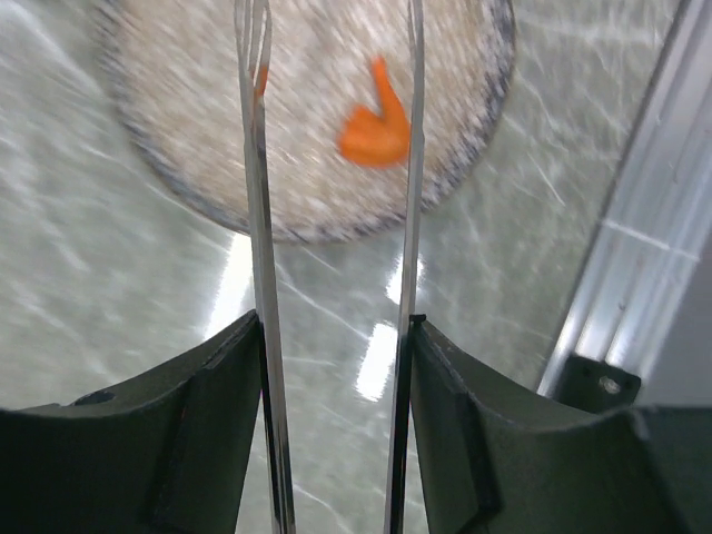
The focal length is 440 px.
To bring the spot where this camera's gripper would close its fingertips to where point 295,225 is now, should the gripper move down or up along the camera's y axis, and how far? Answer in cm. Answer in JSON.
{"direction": "up", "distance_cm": 4.9}

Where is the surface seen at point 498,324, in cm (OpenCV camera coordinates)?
(11.7, 4.4, 35.1)

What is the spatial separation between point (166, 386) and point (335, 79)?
27.2 cm

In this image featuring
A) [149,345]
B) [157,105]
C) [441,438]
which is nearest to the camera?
[441,438]

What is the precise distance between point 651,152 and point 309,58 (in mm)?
275

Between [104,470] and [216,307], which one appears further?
[216,307]

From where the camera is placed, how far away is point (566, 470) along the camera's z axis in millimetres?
45

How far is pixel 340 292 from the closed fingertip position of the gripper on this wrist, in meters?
0.186

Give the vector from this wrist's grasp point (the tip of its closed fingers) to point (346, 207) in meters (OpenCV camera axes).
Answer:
(0.000, -0.062, 0.165)

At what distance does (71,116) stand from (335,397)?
28.0cm

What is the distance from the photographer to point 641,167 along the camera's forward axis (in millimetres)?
342

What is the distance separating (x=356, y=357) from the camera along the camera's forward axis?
1.127 feet

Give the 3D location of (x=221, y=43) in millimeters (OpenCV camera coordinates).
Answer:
(-90, -153, 293)

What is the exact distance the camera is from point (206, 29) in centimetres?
29.1

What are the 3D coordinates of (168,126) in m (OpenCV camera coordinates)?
(-0.126, -0.098, 0.294)

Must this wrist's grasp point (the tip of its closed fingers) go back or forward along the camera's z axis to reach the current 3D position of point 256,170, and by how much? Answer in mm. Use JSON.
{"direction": "forward", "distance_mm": 157}

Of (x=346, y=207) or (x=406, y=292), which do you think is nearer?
(x=346, y=207)

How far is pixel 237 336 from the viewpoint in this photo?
0.117 metres

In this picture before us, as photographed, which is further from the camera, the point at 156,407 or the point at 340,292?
the point at 340,292

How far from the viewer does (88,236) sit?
0.311 metres

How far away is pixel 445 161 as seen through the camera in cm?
31.3

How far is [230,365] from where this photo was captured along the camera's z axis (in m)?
0.106

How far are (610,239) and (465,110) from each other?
6.29 inches

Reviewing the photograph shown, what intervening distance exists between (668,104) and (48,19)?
0.454 meters

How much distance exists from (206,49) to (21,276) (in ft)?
0.686

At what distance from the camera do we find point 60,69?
294 millimetres

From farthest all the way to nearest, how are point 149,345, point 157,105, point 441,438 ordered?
point 149,345 > point 157,105 > point 441,438
